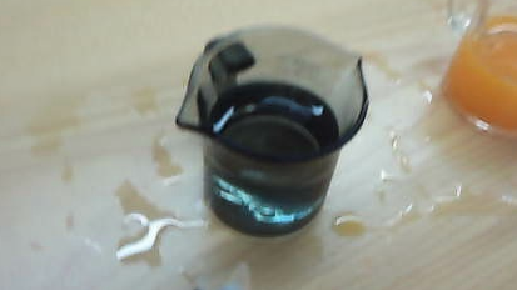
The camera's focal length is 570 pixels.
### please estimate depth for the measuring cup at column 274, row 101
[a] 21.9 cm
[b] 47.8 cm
[a]

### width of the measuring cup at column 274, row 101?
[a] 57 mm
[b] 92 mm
[a]

